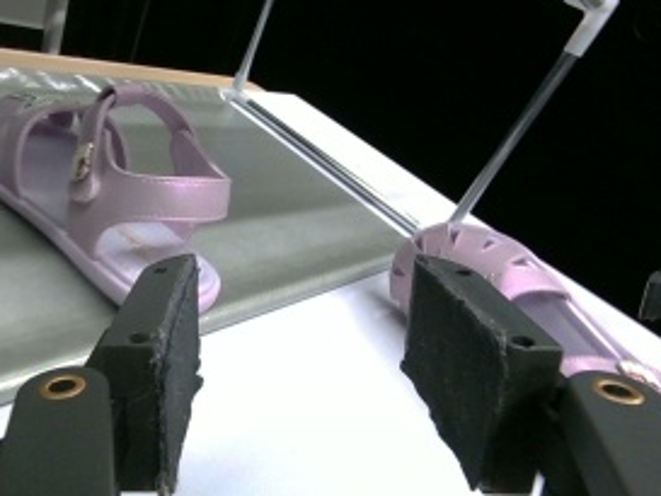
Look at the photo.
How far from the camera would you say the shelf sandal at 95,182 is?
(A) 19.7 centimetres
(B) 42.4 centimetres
(A) 19.7 centimetres

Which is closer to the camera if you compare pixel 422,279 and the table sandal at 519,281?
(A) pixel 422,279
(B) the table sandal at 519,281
(A) pixel 422,279

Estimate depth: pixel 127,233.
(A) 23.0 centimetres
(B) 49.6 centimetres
(A) 23.0 centimetres

